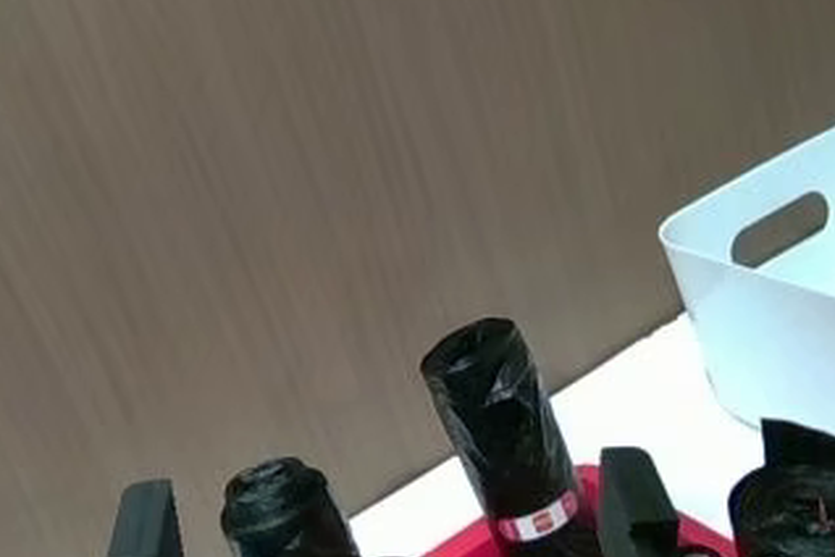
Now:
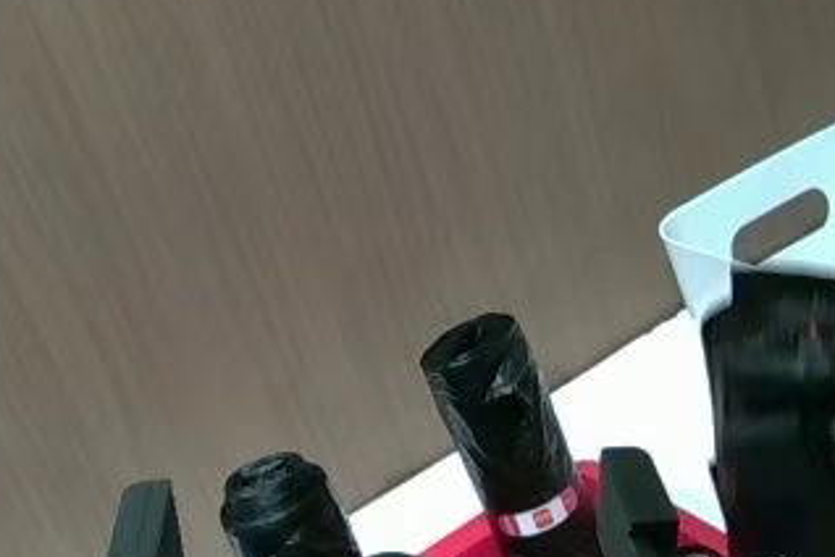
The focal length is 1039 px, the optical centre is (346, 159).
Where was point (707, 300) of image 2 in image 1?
[707, 303]
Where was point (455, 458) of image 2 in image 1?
[455, 462]
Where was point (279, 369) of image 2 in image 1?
[279, 372]
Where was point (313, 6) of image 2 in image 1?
[313, 9]
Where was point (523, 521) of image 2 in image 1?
[523, 525]
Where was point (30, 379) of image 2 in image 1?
[30, 382]
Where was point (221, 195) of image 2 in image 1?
[222, 198]
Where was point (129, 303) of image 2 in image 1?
[130, 306]
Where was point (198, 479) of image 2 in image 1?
[198, 480]
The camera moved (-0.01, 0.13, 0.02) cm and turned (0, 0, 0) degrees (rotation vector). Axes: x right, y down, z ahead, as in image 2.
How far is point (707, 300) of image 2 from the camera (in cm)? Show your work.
Same point in image 1: (707, 303)
Lens distortion: small
With the camera's turn undone = (707, 303) rotated by (0, 0, 0) degrees = (707, 303)
Shift in y = 303 - 300 = 3 px, too small to triangulate
Estimated depth: about 53.8 cm
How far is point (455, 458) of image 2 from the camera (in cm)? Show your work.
Same point in image 1: (455, 462)
Lens distortion: small
With the camera's turn undone = (455, 462) rotated by (0, 0, 0) degrees = (455, 462)
Shift in y = 462 - 458 = 4 px, too small to triangulate
Estimated depth: about 63.3 cm
